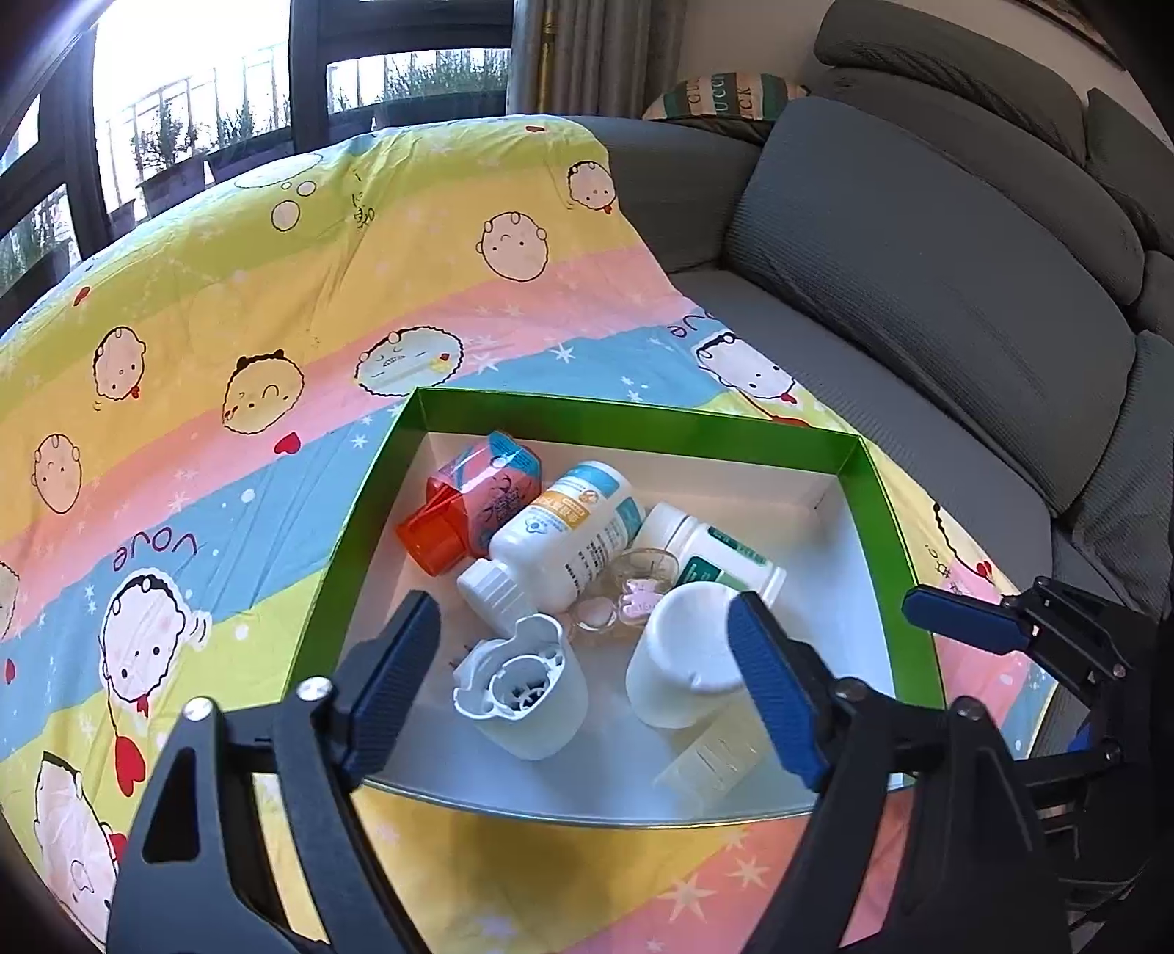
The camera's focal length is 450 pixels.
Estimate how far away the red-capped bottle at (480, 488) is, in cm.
23.8
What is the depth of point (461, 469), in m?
0.230
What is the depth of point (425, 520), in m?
0.215
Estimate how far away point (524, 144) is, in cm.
41.2
